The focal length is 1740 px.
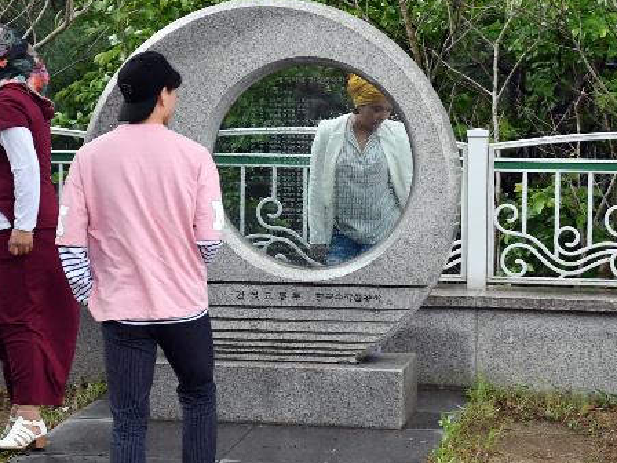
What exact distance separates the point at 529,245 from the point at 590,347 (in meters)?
0.62

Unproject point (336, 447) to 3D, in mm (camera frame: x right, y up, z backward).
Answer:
(125, -955, -7712)

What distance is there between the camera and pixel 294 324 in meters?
8.10

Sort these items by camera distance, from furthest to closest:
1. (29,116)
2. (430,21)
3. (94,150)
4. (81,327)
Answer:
(430,21)
(81,327)
(29,116)
(94,150)

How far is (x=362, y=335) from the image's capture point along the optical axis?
26.5ft

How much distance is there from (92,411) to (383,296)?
1567mm

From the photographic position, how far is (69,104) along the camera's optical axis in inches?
470

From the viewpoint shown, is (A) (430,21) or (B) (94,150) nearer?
(B) (94,150)

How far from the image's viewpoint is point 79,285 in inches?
242

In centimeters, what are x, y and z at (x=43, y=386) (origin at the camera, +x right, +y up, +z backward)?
(-119, -69, -776)

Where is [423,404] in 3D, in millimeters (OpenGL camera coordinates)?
(564, -848, -8540)

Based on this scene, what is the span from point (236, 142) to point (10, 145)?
1.25m

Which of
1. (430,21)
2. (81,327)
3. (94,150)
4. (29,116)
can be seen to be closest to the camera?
(94,150)

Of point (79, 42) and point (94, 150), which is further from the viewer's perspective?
point (79, 42)

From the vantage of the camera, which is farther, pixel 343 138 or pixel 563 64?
pixel 563 64

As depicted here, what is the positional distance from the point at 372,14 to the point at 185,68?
283 centimetres

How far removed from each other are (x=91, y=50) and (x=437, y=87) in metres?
2.62

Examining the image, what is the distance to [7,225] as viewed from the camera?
7.61 metres

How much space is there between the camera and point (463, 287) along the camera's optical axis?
8.97 m

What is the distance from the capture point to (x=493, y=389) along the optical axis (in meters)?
8.80

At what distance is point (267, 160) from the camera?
26.9 feet

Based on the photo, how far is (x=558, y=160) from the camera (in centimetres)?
881

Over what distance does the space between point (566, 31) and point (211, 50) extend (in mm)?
3086
